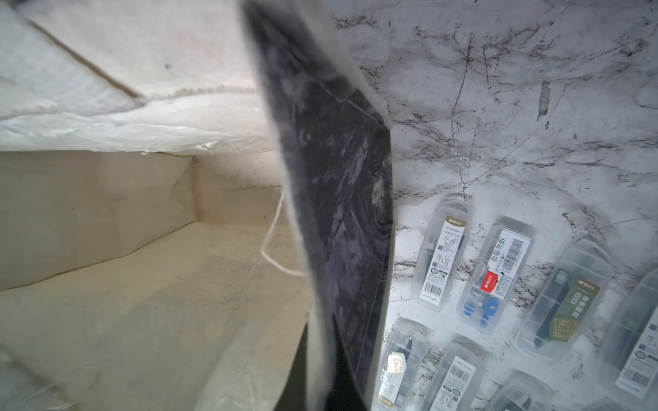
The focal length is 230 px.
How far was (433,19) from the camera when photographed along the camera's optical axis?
1.090 feet

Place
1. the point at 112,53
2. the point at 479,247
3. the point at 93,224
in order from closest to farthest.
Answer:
the point at 112,53 < the point at 93,224 < the point at 479,247

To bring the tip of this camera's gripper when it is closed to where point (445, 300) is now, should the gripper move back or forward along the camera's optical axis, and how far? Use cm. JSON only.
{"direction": "forward", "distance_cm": 20.9}

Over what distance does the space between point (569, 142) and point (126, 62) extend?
0.414 metres

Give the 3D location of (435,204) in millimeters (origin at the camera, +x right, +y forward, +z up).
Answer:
(159, 322, -4)

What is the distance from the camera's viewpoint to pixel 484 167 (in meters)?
0.304

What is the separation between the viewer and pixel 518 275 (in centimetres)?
28.9

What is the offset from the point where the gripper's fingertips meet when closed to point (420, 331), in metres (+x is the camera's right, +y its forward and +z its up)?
(0.137, 0.227, -0.120)

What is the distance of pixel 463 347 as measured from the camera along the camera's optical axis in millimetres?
304

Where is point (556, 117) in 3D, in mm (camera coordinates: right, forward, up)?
(289, 283, 96)

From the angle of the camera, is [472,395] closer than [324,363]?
No

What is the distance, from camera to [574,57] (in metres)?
0.280

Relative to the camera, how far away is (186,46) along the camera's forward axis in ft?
0.189

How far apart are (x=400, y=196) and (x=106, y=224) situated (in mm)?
371

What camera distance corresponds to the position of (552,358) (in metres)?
0.275

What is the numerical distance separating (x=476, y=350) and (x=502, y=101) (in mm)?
306

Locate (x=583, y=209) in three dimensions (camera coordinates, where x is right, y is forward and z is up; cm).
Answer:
(30.8, 27.1, -1.0)

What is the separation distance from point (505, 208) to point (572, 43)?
0.201 meters

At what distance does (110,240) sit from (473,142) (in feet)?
1.527

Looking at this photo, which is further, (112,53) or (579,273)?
(579,273)

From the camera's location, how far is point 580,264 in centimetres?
26.9

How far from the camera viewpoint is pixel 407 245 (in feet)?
1.091

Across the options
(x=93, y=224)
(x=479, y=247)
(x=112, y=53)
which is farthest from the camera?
(x=479, y=247)

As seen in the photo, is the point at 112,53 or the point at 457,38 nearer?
the point at 112,53

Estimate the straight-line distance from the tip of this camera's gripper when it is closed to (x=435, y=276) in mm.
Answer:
260

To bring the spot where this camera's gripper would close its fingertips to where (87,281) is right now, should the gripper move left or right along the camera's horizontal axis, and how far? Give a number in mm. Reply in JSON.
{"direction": "left", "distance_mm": 239}

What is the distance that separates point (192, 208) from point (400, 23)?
0.421 metres
